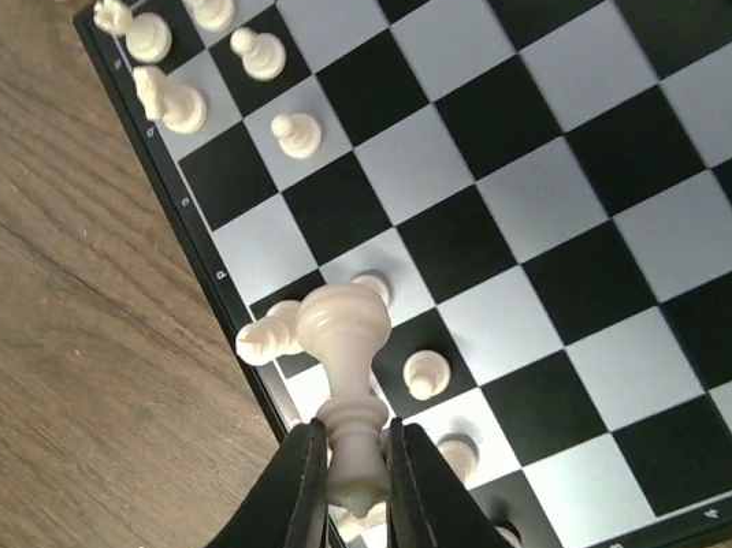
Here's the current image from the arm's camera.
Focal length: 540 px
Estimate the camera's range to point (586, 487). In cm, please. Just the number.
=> 18.3
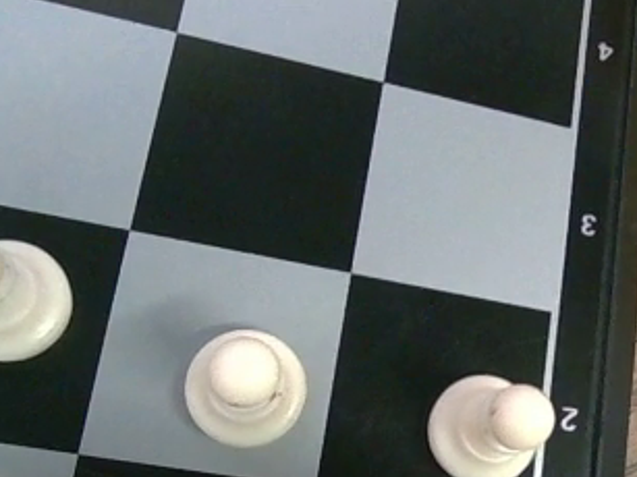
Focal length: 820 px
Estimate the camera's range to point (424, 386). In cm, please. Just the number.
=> 11.7
